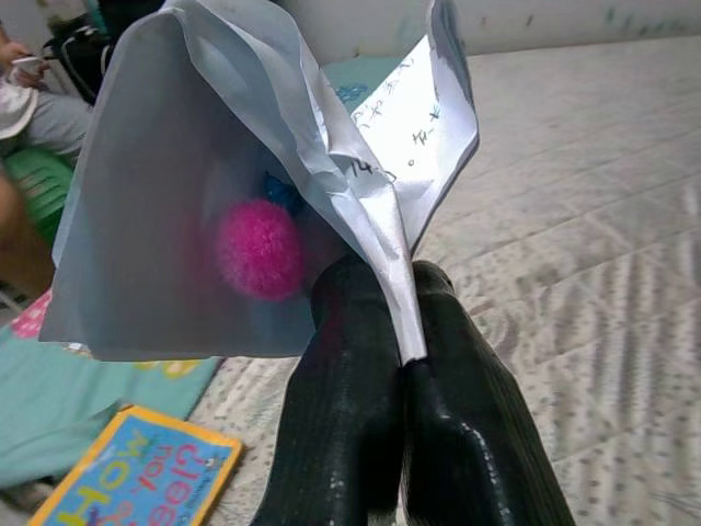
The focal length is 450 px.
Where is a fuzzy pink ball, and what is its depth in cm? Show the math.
Location: (260, 248)
Edge pixels: (259, 199), (259, 297)
Size in pixels = 297 - 199 = 98 px
True size ≈ 2.2 cm
Depth = focal length * true size / size in pixels = 450 * 2.2 / 98 = 10.1 cm
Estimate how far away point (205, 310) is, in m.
0.099
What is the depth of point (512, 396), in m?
0.061
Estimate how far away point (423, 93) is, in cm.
11.5
